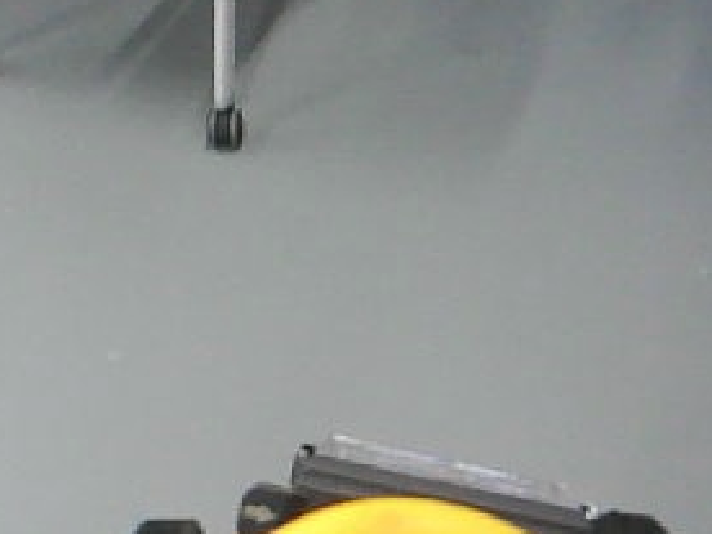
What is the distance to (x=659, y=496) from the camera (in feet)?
4.422

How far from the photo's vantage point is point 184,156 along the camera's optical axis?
1.754 m

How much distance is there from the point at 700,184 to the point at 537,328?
36.3 cm

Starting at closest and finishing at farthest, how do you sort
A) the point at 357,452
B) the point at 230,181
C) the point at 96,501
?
the point at 357,452 < the point at 96,501 < the point at 230,181

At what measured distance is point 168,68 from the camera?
1902 millimetres

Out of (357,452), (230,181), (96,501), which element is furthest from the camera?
(230,181)

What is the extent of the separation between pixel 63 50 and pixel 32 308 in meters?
0.544

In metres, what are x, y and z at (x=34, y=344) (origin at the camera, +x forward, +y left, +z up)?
(1.501, 0.373, -0.091)

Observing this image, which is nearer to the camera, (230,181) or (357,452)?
(357,452)

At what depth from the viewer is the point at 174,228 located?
1.646 m

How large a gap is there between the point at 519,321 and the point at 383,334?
0.548 feet

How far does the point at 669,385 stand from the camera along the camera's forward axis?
145.6 centimetres

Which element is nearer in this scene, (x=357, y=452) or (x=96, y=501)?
(x=357, y=452)

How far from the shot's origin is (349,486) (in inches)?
6.41

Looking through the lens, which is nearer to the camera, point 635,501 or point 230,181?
point 635,501

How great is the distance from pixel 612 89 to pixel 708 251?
357mm

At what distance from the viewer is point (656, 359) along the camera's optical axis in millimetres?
1485

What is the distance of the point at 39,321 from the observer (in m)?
1.528

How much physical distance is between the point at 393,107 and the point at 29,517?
2.657 ft

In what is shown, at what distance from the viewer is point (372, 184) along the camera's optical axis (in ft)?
5.613

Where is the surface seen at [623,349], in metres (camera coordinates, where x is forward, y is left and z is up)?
(1.497, -0.316, -0.098)

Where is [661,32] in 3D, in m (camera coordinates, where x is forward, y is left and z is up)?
(1.976, -0.474, 0.364)

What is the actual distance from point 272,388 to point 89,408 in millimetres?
204
